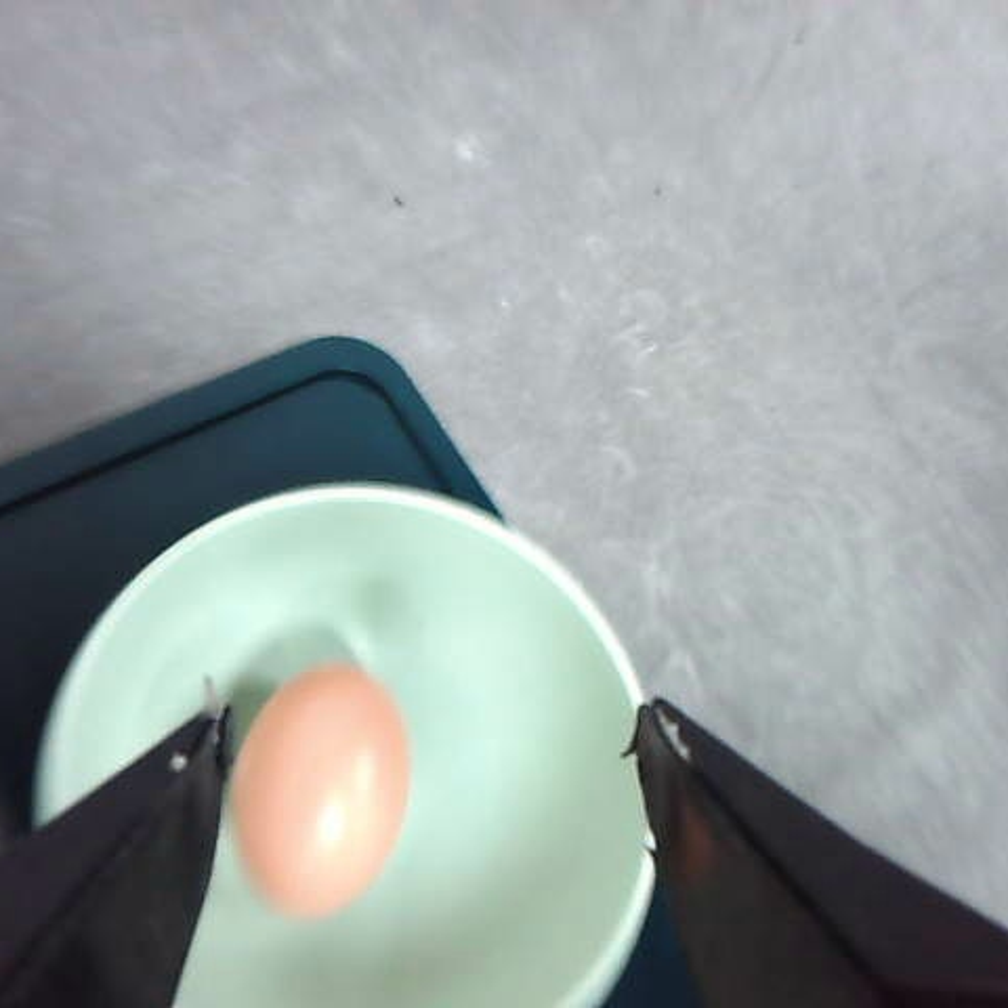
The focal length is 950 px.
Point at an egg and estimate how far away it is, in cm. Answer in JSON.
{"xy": [322, 761], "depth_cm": 24.6}
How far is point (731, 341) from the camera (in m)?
0.368
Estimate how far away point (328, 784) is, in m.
0.245
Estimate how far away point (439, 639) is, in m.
0.275
